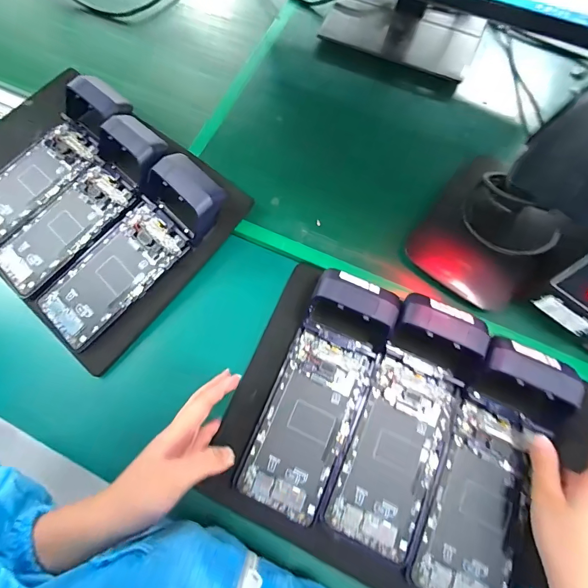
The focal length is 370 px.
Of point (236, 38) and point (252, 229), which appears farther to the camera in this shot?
point (236, 38)

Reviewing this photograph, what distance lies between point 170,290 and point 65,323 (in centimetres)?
11.0

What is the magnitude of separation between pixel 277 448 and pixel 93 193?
337mm

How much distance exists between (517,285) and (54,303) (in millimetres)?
483

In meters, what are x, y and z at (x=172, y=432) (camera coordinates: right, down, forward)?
(-0.099, 0.111, 0.301)

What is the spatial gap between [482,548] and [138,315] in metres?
0.38

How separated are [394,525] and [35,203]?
19.52 inches

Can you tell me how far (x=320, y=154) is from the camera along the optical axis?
0.45 metres

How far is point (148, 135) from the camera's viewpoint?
38.4 cm

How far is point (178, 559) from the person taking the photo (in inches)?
9.62

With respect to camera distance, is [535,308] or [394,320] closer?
[394,320]

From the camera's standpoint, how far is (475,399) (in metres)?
0.37

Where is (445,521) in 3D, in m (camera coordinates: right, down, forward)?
(0.128, 0.193, 0.342)

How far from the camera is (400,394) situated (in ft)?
1.19

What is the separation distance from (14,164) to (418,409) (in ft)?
1.75

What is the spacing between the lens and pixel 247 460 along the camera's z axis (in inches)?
13.67

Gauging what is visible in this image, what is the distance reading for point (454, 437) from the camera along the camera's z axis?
1.177ft

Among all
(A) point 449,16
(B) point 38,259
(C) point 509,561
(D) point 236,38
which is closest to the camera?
(C) point 509,561

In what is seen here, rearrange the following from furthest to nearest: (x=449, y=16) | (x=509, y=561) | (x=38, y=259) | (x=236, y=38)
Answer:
(x=236, y=38) → (x=449, y=16) → (x=38, y=259) → (x=509, y=561)

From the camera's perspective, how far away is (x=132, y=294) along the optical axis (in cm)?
37.5

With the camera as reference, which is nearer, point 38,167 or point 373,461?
point 373,461

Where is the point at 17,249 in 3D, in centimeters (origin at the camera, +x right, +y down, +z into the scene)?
(-30.8, -5.0, 38.6)

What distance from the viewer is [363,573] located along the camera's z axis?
0.35m
